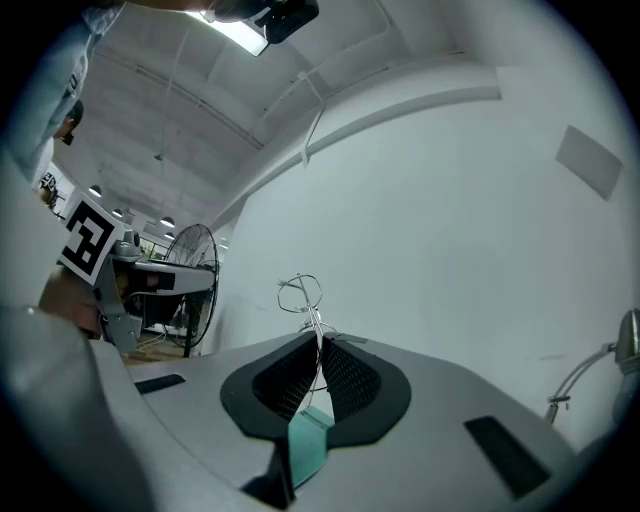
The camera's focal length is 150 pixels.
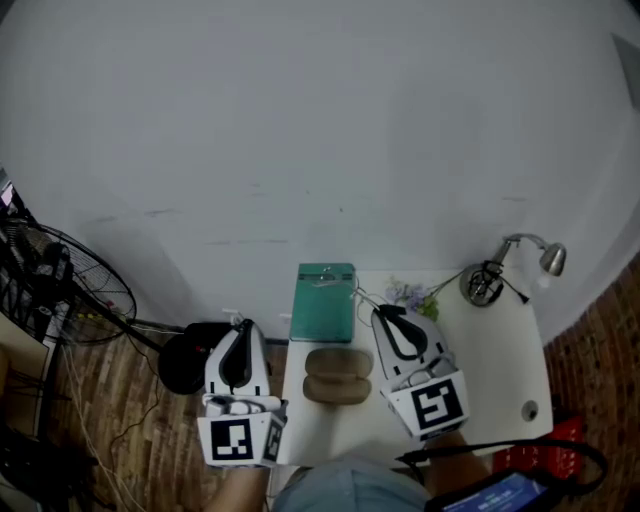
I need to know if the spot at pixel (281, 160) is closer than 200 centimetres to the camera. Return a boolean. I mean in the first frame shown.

True

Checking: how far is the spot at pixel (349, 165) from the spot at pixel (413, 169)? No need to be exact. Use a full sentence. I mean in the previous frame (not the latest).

From the spot at pixel (349, 165) to the spot at pixel (413, 169) it is 32 centimetres.

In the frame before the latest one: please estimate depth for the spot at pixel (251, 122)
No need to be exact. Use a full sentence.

In camera coordinates, the spot at pixel (251, 122) has a depth of 161 centimetres.

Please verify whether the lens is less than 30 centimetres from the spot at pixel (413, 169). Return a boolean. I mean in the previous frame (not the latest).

False

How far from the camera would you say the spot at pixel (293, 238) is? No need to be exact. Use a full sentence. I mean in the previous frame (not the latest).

The distance from the camera to the spot at pixel (293, 238) is 71 centimetres.

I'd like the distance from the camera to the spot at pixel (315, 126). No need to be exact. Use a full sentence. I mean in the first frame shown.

The z-distance from the camera to the spot at pixel (315, 126) is 101 centimetres.

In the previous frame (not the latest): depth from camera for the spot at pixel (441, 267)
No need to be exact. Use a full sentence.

Along the camera's viewing axis, the spot at pixel (441, 267) is 31 centimetres out.

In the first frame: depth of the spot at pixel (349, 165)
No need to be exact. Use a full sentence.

The distance between the lens and the spot at pixel (349, 165) is 66 centimetres.

